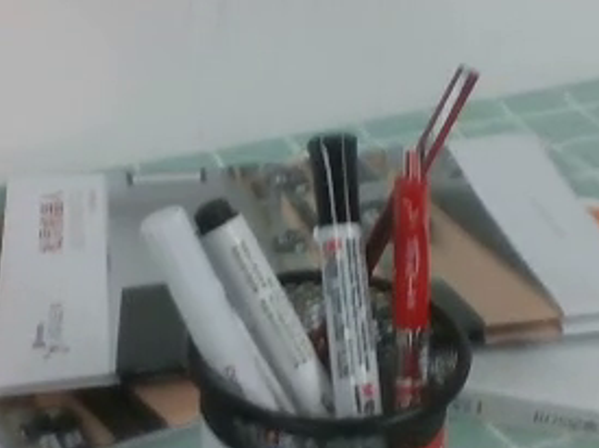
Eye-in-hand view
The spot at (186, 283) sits 406 mm from the camera.
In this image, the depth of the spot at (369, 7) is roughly 759 mm.
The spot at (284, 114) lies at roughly 766 mm from the camera.
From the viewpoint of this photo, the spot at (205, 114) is 744 mm away.
